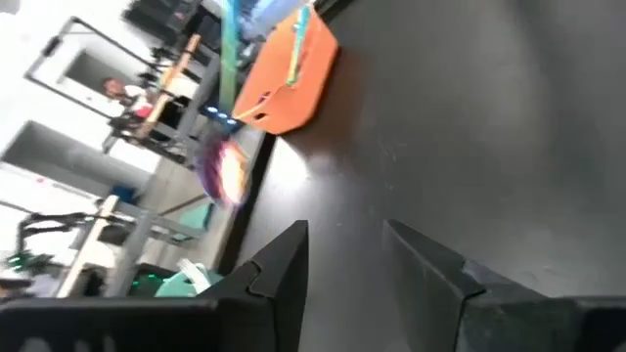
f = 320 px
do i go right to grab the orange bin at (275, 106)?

no

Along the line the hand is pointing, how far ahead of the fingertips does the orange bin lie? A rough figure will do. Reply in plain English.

It's 37 cm.

